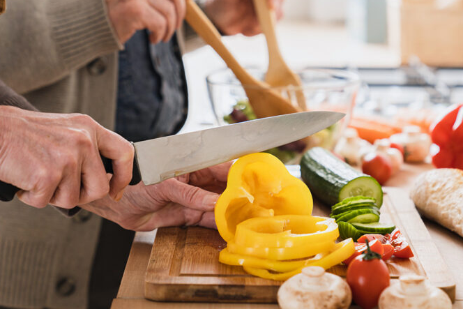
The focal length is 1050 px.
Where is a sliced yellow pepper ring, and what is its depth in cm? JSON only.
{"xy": [323, 261], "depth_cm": 92.5}
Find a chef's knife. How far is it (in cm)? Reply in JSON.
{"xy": [205, 148], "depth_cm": 97.5}
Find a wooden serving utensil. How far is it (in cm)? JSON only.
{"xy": [268, 24], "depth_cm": 132.7}
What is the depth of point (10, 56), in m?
1.19
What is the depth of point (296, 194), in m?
0.99
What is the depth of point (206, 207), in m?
1.00
